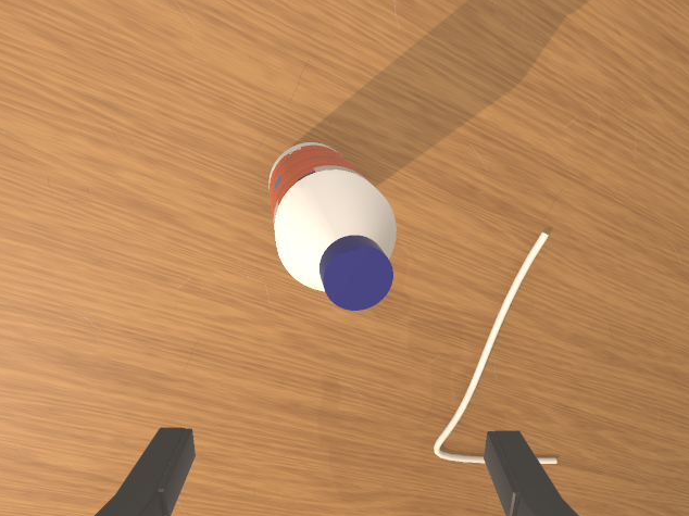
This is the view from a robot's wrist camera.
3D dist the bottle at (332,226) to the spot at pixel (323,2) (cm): 18.6
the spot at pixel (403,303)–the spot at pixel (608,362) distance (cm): 24.5
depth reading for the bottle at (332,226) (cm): 20.7
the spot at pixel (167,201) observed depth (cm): 33.5
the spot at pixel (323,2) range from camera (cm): 30.5
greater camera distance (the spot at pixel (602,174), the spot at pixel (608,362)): spot at pixel (608,362)
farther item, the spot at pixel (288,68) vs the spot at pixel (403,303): spot at pixel (403,303)
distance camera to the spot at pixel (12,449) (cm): 38.8
